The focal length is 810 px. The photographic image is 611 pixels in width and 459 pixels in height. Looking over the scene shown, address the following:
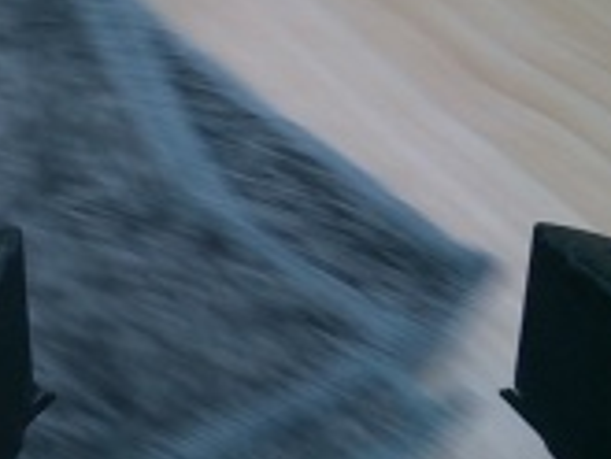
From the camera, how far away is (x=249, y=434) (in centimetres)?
14.8

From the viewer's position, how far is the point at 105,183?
0.582 feet

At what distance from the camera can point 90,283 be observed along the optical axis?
16.6 centimetres

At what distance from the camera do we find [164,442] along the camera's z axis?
144 millimetres

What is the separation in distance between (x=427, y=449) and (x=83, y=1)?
14.0 cm

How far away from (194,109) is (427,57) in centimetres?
6.6

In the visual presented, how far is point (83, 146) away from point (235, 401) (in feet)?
0.233

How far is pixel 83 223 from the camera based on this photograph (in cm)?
17.3

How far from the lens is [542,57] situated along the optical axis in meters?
0.223

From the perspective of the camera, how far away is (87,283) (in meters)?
0.166

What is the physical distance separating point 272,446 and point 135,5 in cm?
12.5

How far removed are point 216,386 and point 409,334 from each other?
4.2 cm

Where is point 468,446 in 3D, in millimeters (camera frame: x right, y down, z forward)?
(31, 42, 160)

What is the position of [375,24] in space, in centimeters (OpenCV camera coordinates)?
(1.8, -5.6, 22.3)

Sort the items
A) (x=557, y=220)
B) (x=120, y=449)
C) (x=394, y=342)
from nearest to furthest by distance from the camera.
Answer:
(x=120, y=449) → (x=394, y=342) → (x=557, y=220)

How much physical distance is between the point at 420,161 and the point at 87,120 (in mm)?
80

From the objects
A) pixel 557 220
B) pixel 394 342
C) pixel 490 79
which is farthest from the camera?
pixel 490 79

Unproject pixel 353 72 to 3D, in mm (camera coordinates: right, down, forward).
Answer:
(12, -41, 211)

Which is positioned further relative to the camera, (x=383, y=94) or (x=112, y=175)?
(x=383, y=94)

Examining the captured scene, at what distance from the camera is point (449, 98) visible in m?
0.210

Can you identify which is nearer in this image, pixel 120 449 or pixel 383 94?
pixel 120 449

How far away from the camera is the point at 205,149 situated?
18.7cm
